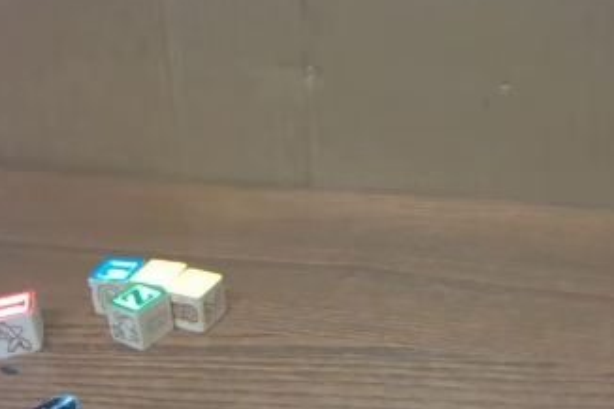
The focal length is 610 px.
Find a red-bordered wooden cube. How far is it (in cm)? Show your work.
Position in the image: (14, 330)
Edge pixels: (5, 294), (18, 353)
Span in the image = sqrt((18 - 5)^2 + (353 - 294)^2) = 60 px
Physical span ≈ 4.0 cm
Depth = focal length * physical span / span in the image = 610 * 4.0 / 60 = 40.7 cm
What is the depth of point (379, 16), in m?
0.571
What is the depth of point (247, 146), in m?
0.650
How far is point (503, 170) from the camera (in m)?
0.611
